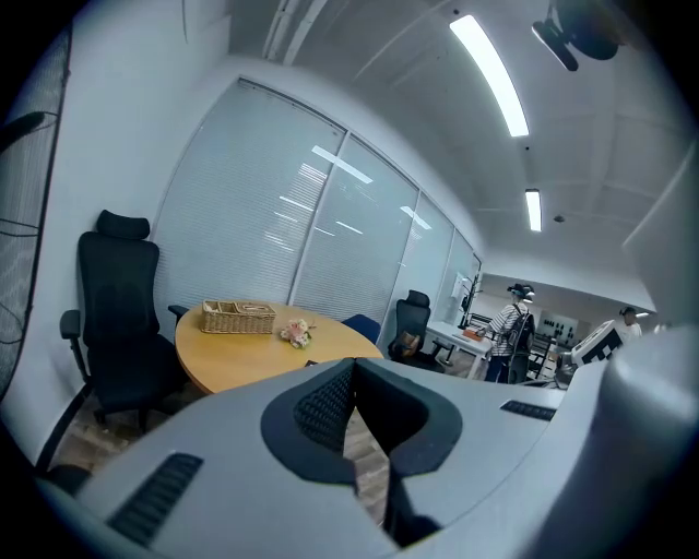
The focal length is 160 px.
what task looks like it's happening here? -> not clear, the gripper is empty and just facing the room
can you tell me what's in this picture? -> it's a fisheye view of an office with a yellowish round table, black office chairs, glass partitions with blinds, and a couple of people in the background, with a dark gripper in front.
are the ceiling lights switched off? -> no, they're on
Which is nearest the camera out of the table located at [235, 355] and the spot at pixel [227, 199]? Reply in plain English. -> It looks like the table located at [235, 355] is nearer.
